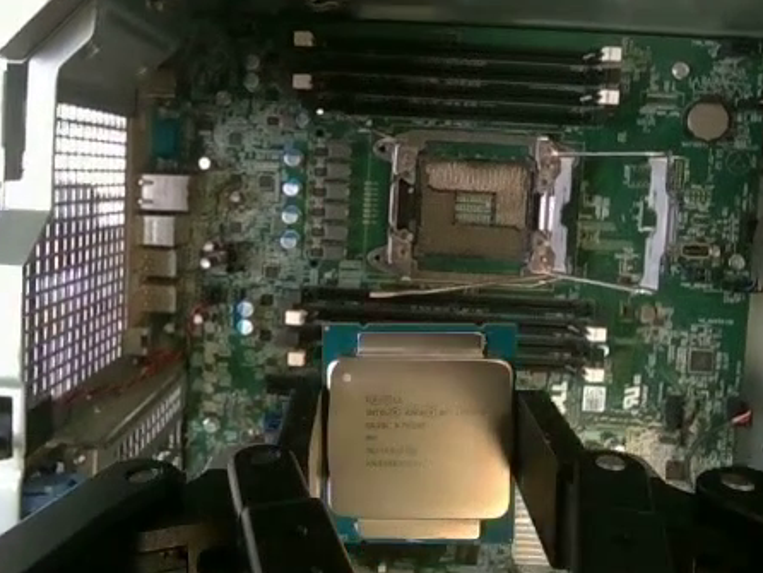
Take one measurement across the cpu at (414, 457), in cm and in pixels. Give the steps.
True size ≈ 4.3 cm
Endpoints: (413, 537), (417, 325)
Size in the image = √((417 - 413)² + (537 - 325)²) = 212 px
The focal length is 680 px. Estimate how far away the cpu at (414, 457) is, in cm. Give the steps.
Depth = focal length · true size / size in the image = 680 · 4.3 / 212 = 13.8 cm
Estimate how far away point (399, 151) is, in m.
0.34
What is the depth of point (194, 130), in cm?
34.6
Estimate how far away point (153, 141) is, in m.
0.34
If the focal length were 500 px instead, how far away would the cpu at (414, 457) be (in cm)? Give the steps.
Depth = focal length · true size / size in the image = 500 · 4.3 / 212 = 10.1 cm
